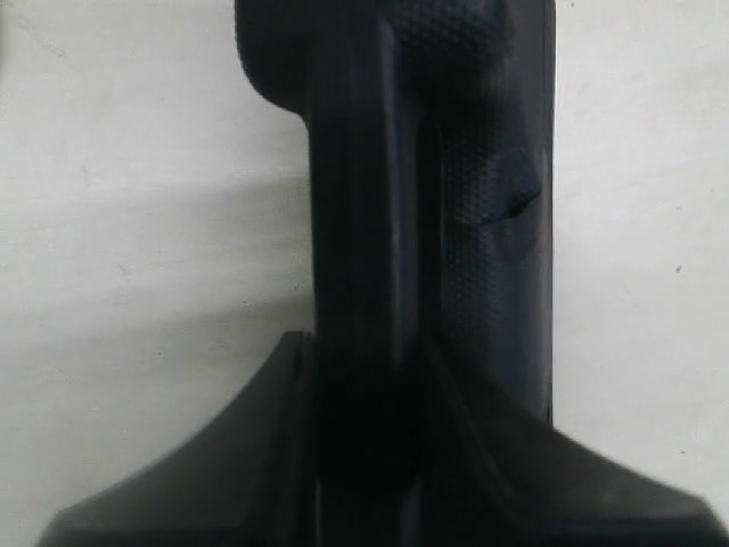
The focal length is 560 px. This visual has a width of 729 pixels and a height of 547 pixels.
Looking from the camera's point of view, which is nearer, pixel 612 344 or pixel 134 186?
pixel 134 186

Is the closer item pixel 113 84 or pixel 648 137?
pixel 113 84

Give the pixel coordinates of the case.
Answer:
[456, 171]

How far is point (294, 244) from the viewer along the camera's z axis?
299 mm

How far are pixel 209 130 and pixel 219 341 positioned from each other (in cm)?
10.9

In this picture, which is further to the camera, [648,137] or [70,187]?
[648,137]

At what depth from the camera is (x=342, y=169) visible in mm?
105

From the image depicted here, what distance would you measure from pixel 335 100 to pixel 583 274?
0.269 meters

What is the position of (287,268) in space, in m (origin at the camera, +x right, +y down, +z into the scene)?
(-0.040, 0.011, 0.299)

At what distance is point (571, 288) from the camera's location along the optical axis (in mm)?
331

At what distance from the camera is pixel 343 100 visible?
0.104m

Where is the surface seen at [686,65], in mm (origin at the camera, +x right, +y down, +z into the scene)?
(195, -110, 341)

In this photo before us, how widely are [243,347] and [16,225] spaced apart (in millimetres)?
125

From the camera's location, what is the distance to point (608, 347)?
0.336m

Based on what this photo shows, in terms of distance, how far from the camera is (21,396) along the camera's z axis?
0.912 feet

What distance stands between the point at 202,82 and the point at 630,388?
11.81 inches

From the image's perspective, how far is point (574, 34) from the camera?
327 mm

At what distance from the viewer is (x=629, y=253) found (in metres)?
0.338
